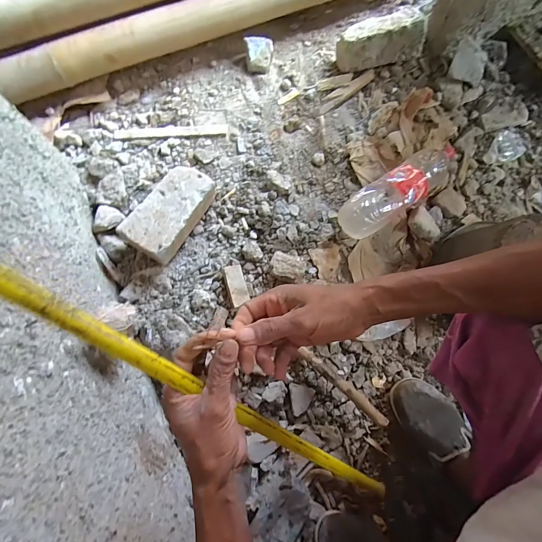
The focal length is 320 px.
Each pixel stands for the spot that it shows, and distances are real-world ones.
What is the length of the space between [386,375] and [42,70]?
1.025 metres

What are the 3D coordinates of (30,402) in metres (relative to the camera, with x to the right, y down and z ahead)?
(-0.251, 0.137, 0.338)

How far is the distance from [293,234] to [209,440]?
1.674ft

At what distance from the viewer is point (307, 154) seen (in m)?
0.790

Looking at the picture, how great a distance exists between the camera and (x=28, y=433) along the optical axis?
1.044 feet

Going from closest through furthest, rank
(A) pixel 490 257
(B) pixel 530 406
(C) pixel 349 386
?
(A) pixel 490 257 < (B) pixel 530 406 < (C) pixel 349 386

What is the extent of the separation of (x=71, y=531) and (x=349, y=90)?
0.956 meters

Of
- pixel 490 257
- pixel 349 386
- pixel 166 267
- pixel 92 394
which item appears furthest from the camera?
pixel 166 267

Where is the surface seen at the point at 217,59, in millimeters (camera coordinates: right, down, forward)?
(-145, -574, 882)

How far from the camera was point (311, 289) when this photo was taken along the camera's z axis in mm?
317

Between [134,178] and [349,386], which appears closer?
[349,386]

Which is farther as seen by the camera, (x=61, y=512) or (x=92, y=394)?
(x=92, y=394)

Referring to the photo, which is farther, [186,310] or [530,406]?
[186,310]

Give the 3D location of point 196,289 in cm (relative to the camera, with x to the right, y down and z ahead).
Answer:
(-15.6, 3.9, 68.1)

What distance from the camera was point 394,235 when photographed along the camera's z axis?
72.7cm

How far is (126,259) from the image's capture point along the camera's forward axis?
713mm

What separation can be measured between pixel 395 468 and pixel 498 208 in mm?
628

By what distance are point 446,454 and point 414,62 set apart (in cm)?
91.6

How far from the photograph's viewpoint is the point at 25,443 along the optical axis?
1.019 feet

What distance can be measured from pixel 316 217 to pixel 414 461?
0.525 meters

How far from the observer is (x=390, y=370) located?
67.2 centimetres

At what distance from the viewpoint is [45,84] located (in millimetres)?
777

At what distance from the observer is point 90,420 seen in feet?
1.388
